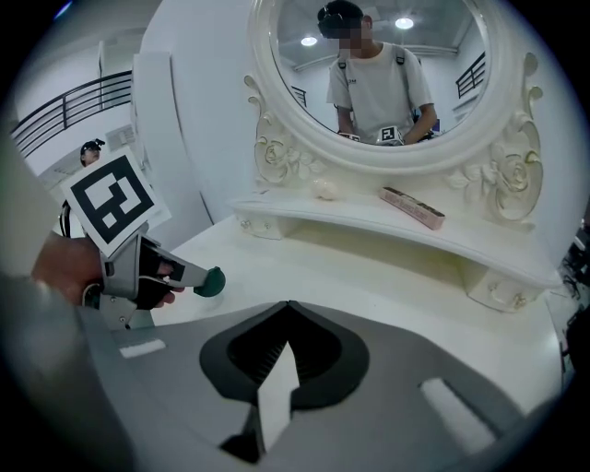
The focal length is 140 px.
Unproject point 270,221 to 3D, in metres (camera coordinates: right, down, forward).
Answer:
(-0.047, -0.025, 0.306)

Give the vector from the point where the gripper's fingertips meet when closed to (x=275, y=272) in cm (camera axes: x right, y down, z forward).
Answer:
(-2.4, 1.9, 14.1)

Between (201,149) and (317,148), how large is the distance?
690mm

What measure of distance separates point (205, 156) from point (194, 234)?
0.572 m

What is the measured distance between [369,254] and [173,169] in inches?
42.78

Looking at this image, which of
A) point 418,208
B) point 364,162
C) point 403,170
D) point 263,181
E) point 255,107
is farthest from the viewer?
point 263,181

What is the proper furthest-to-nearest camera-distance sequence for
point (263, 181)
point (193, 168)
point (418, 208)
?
1. point (193, 168)
2. point (263, 181)
3. point (418, 208)

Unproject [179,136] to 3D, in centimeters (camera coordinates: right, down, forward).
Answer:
(-71.2, -60.9, 62.8)

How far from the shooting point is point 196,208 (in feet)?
2.858

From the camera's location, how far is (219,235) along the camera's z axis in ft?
1.309

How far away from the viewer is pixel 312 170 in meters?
0.302

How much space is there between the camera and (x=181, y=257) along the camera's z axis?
1.077 feet

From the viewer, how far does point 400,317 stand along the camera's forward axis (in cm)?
13.9

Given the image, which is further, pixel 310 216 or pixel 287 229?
pixel 287 229

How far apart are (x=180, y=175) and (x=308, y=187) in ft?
2.939

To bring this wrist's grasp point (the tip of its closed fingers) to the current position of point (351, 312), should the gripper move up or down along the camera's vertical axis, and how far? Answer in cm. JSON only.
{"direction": "down", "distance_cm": 5.5}

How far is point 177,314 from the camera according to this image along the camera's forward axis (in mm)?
182

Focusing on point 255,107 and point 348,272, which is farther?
point 255,107

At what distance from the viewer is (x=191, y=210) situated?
2.769 feet

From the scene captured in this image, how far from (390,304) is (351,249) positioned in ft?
0.424

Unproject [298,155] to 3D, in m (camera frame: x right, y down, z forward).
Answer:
(0.015, -0.183, 0.302)

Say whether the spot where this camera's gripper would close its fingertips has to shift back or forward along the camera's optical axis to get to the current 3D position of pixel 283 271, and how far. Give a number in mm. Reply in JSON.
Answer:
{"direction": "forward", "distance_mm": 141}

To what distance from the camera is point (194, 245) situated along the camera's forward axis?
0.372 metres

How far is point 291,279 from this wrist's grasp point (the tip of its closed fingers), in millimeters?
125

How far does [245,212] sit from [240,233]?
8.8 cm

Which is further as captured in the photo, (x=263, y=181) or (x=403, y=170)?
(x=263, y=181)

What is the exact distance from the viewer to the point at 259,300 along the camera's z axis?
199 millimetres
